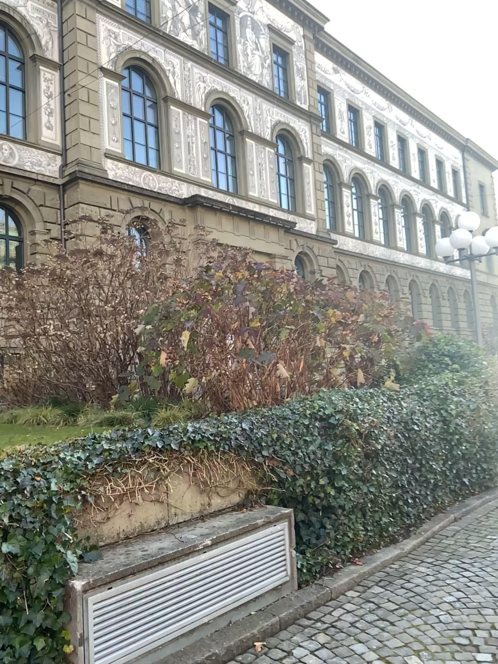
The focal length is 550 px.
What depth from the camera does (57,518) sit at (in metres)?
2.73

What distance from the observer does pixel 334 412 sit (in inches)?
190

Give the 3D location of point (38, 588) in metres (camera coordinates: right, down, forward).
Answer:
(-0.97, 1.23, 2.57)

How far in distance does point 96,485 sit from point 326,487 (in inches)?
77.7

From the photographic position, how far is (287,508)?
420cm

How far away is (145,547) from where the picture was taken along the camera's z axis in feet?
9.99

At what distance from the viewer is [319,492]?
439 cm

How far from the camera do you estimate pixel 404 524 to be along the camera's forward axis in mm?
4930

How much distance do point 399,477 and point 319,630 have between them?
76.7 inches

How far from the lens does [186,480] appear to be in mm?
3717

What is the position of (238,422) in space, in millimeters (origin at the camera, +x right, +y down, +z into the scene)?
(-70, 739, 4168)

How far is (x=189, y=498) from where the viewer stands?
3727 millimetres

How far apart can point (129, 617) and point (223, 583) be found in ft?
2.35

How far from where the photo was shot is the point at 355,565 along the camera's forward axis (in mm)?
4246

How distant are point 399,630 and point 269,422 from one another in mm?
1645

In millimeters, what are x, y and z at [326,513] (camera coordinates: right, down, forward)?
(638, 1526, 4469)
